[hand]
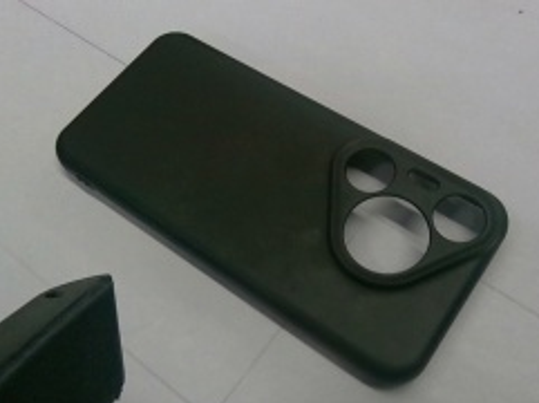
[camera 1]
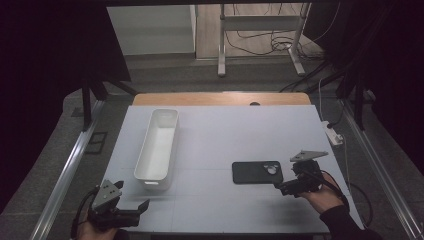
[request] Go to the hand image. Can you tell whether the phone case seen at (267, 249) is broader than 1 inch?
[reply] yes
